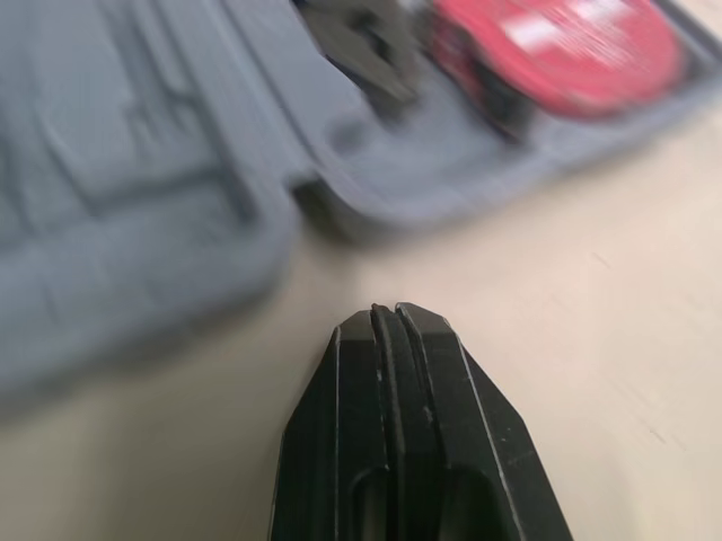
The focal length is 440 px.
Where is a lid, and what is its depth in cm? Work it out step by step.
Pixel: (584, 56)
Opposite edges: (486, 58), (681, 58)
Apparent size = 681 - 486 = 195 px
True size ~ 5.1 cm
Depth = focal length * true size / apparent size = 440 * 5.1 / 195 = 11.5 cm
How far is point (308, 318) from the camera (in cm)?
9.3
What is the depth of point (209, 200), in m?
0.09
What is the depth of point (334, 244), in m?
0.10
